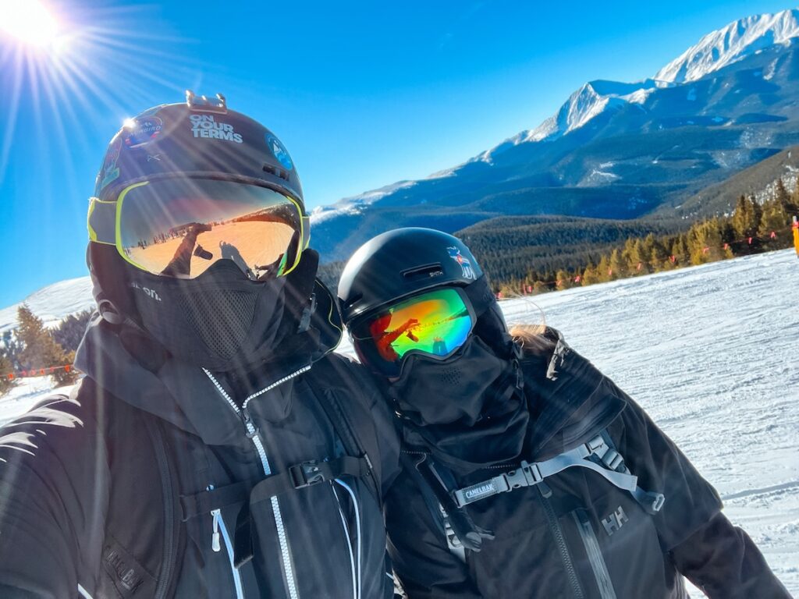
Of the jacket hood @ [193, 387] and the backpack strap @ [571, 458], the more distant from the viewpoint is the backpack strap.
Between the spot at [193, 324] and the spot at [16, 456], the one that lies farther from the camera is the spot at [193, 324].
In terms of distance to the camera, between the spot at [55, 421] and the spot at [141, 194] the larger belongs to the spot at [141, 194].
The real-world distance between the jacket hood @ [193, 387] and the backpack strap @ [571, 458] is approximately 45 centimeters.
